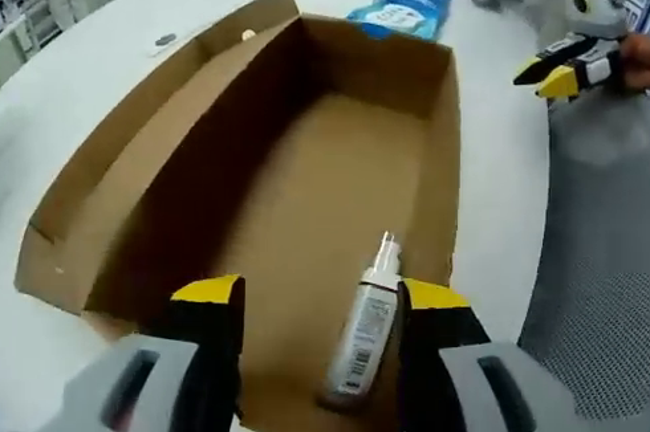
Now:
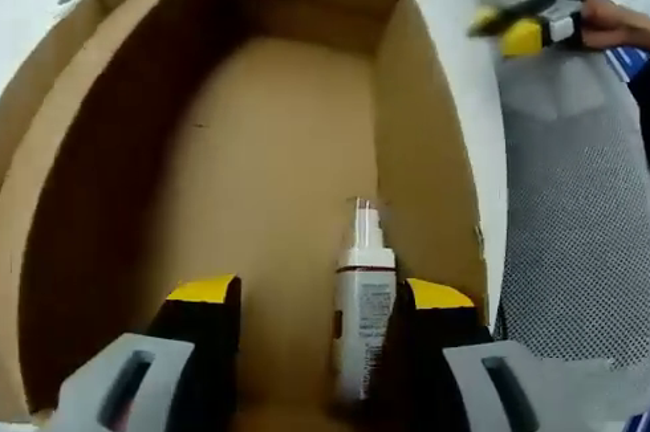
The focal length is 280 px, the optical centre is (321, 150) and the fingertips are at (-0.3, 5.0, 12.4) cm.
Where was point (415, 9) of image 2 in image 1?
[454, 76]
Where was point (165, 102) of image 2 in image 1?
[253, 144]
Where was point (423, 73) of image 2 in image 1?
[453, 130]
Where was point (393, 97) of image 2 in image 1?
[435, 150]
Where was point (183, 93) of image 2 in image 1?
[267, 139]
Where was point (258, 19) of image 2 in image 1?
[331, 78]
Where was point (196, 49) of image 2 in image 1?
[281, 102]
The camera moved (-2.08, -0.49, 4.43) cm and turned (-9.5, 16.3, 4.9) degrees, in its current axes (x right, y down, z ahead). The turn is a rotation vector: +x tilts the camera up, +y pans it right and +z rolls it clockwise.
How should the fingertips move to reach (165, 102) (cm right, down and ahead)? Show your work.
In image 1: (253, 144)
Lens distortion: too large to triangulate
Depth by eye ≈ 15.7 cm
Right of the camera ≈ -10.0 cm
Down from the camera ≈ -3.0 cm
From the fingertips = (right, down, depth) − fingertips = (-10.0, -3.0, 15.7) − (-0.3, 5.0, 12.4) = (-9.7, -8.0, 3.3) cm
Between the fingers? no
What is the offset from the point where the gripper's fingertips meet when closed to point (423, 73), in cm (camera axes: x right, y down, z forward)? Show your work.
In image 1: (453, 130)
Lens distortion: too large to triangulate
Depth by eye ≈ 14.6 cm
Right of the camera ≈ 5.8 cm
Down from the camera ≈ -4.3 cm
From the fingertips = (right, down, depth) − fingertips = (5.8, -4.3, 14.6) − (-0.3, 5.0, 12.4) = (6.1, -9.3, 2.2) cm
Between the fingers? no
